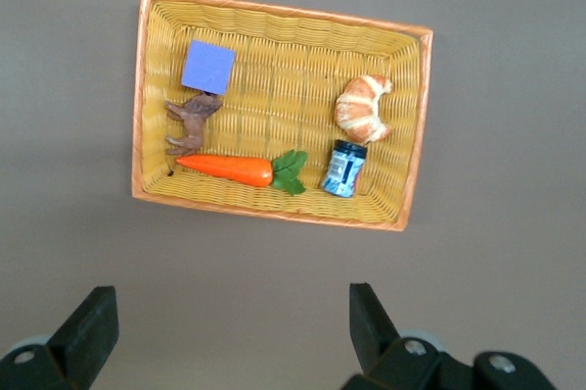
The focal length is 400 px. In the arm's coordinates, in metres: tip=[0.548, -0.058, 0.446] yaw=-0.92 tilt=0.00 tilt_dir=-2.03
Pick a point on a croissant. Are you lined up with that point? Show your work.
Croissant: pixel (357, 104)
Spot straight below the gripper: (250, 150)
Offset right in the picture ~ 0.152 m
Offset up in the picture ~ 0.069 m
Picture right, in the arm's axes = (cos(yaw), sin(yaw)) = (cos(-0.92), sin(-0.92)) = (0.606, -0.796)
Picture up, in the arm's axes = (-sin(yaw), cos(yaw)) = (0.796, 0.606)
Move = offset right * picture right + offset up * picture up = 0.152 * (0.606, -0.796) + 0.069 * (0.796, 0.606) = (0.147, -0.079) m
Goal = tip + move = (0.548, -0.058) + (0.147, -0.079) = (0.695, -0.137) m
Length of the move = sqrt(0.147**2 + (-0.079)**2) = 0.167 m
Lined up (within 0.02 m)? 0.167 >= 0.02, so no
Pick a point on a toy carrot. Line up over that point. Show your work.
Toy carrot: pixel (253, 171)
Spot straight below the gripper: (250, 150)
Offset right in the picture ~ 0.004 m
Offset up in the picture ~ -0.026 m
Picture right, in the arm's axes = (cos(yaw), sin(yaw)) = (cos(-0.92), sin(-0.92)) = (0.606, -0.796)
Picture up, in the arm's axes = (-sin(yaw), cos(yaw)) = (0.796, 0.606)
Move = offset right * picture right + offset up * picture up = 0.004 * (0.606, -0.796) + (-0.026) * (0.796, 0.606) = (-0.018, -0.019) m
Goal = tip + move = (0.548, -0.058) + (-0.018, -0.019) = (0.530, -0.077) m
Length of the move = sqrt((-0.018)**2 + (-0.019)**2) = 0.026 m
Already lined up (within 0.02 m)? 0.026 >= 0.02, so no
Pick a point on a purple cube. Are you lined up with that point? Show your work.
Purple cube: pixel (210, 62)
Spot straight below the gripper: (250, 150)
Offset right in the picture ~ -0.051 m
Offset up in the picture ~ 0.127 m
Picture right, in the arm's axes = (cos(yaw), sin(yaw)) = (cos(-0.92), sin(-0.92)) = (0.606, -0.796)
Picture up, in the arm's axes = (-sin(yaw), cos(yaw)) = (0.796, 0.606)
Move = offset right * picture right + offset up * picture up = -0.051 * (0.606, -0.796) + 0.127 * (0.796, 0.606) = (0.070, 0.118) m
Goal = tip + move = (0.548, -0.058) + (0.070, 0.118) = (0.618, 0.060) m
Length of the move = sqrt(0.070**2 + 0.118**2) = 0.137 m
Lined up (within 0.02 m)? 0.137 >= 0.02, so no
